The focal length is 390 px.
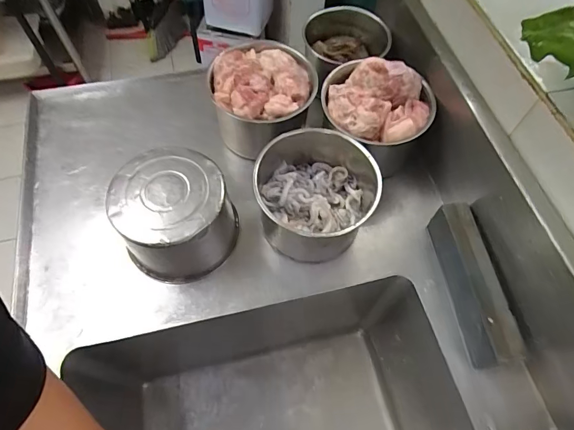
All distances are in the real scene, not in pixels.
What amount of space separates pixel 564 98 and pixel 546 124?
3.5 cm

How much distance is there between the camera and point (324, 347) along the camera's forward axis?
887 mm

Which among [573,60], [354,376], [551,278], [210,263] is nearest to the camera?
[573,60]

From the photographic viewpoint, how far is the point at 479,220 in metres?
0.58

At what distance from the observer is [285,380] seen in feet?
2.82

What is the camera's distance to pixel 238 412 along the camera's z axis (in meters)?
0.83

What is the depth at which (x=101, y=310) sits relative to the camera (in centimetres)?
56.5

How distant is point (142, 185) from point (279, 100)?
9.71 inches

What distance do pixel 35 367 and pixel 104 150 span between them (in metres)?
0.54

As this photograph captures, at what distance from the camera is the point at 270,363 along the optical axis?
0.87 meters

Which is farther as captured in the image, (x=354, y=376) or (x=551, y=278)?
(x=354, y=376)

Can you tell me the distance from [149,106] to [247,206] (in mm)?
298

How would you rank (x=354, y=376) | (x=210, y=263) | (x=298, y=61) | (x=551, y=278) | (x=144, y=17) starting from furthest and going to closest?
(x=144, y=17) → (x=354, y=376) → (x=298, y=61) → (x=210, y=263) → (x=551, y=278)

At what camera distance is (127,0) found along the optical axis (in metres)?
2.34

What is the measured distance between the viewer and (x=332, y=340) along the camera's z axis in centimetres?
89.1

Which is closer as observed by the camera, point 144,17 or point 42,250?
point 42,250

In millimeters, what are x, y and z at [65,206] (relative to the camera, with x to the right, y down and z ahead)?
(-369, -14, 654)

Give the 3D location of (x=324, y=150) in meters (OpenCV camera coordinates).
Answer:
(0.062, -0.105, 0.642)

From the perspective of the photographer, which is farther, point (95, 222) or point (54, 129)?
point (54, 129)

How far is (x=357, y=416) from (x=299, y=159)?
1.817ft

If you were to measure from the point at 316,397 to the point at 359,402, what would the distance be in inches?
3.61

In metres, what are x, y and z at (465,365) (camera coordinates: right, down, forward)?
(0.250, 0.211, 0.550)

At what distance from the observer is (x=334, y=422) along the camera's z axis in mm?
818
